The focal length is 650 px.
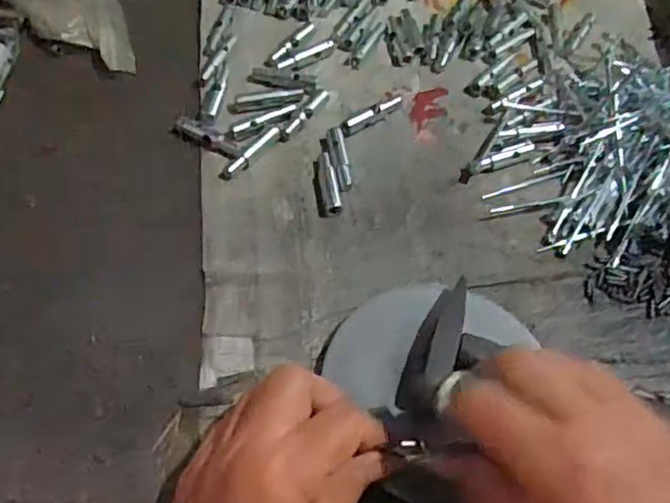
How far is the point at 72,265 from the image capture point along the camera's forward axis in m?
0.395

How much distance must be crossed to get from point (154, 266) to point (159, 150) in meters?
0.098

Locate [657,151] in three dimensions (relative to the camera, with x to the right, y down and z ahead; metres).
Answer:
(0.222, -0.069, 0.450)

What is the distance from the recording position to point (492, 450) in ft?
0.865

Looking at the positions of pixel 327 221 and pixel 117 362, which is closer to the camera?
pixel 117 362

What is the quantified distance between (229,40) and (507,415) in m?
0.375

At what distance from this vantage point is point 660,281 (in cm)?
41.1

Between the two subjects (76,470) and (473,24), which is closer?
(76,470)

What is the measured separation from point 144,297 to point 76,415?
0.253 ft

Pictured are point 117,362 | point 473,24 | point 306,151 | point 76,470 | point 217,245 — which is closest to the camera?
point 76,470

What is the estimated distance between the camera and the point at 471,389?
27.4 cm

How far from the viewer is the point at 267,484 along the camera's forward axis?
0.860 ft

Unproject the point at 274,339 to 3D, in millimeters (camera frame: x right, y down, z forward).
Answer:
(-35, 50, 374)

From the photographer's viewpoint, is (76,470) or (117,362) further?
(117,362)

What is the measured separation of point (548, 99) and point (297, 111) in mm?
194

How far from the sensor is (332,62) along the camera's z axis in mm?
513

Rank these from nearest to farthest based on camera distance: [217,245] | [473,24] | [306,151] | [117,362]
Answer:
[117,362] < [217,245] < [306,151] < [473,24]

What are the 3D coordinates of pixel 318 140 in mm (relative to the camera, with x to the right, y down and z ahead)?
(-12, -80, 470)

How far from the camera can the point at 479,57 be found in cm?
53.1

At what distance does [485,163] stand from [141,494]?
0.301 meters

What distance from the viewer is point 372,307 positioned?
1.252 feet

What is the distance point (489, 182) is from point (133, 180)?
0.800ft

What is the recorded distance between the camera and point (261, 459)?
0.267 m
